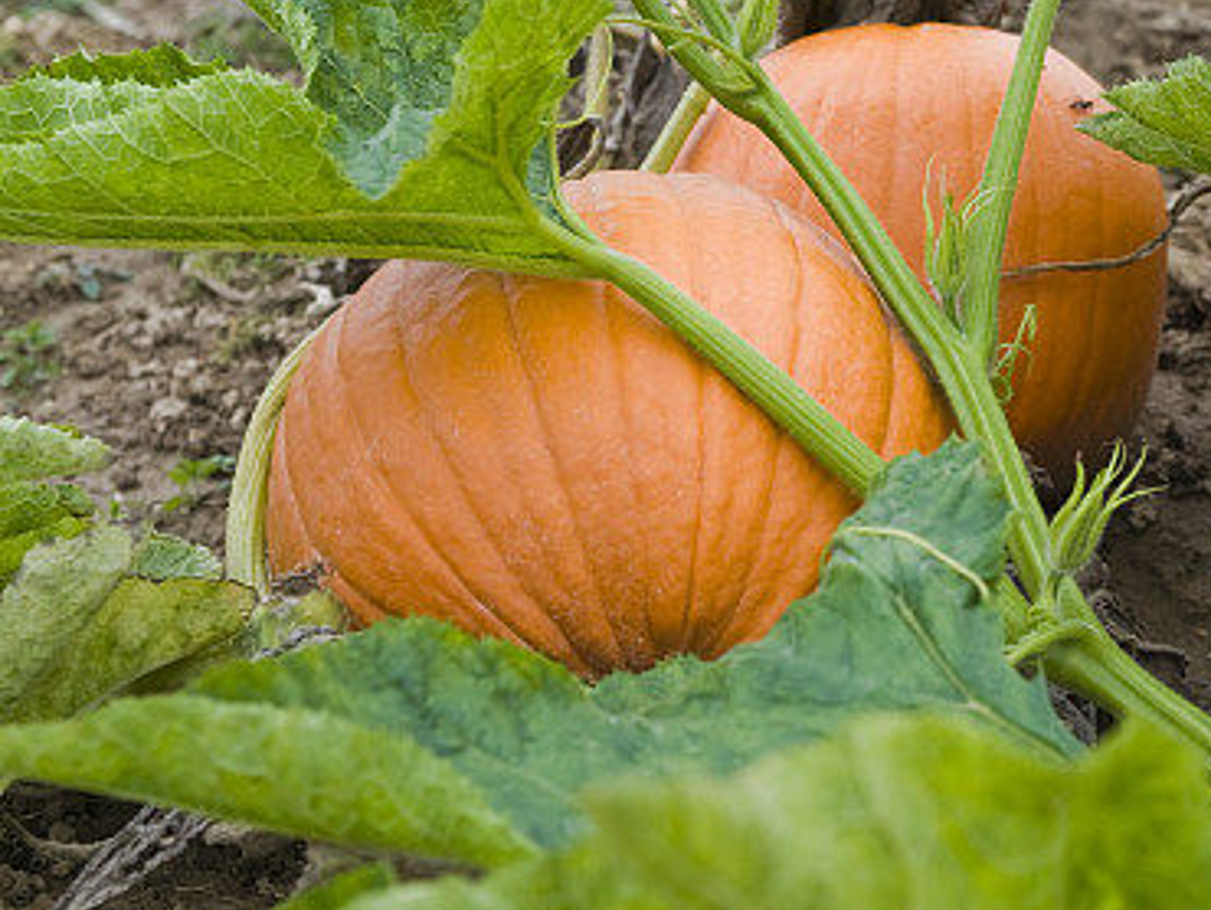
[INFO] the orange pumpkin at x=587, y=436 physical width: 10 inches.
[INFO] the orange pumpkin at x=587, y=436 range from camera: 54 inches.
